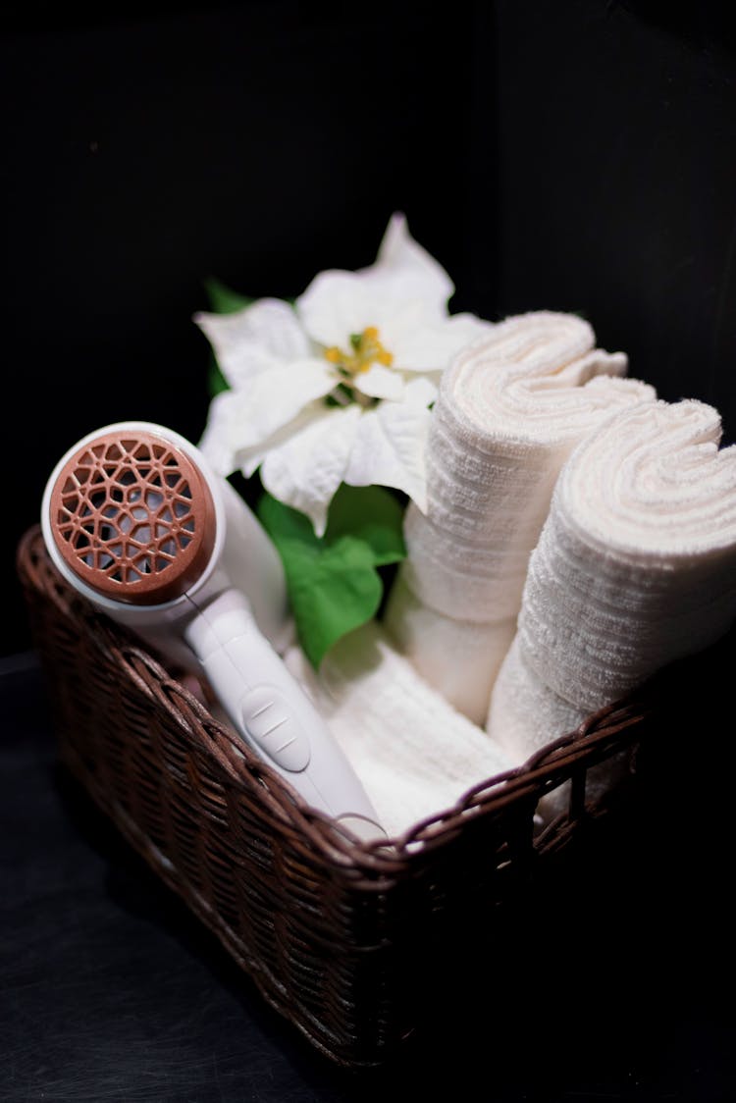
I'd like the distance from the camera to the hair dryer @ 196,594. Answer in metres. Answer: 0.792 m
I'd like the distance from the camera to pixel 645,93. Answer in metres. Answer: 0.831 m
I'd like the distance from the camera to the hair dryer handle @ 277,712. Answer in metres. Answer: 0.782 m
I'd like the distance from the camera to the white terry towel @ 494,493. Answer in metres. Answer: 0.787 m
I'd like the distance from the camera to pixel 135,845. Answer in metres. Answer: 0.917 m
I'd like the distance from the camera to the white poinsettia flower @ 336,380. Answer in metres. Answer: 0.872 m
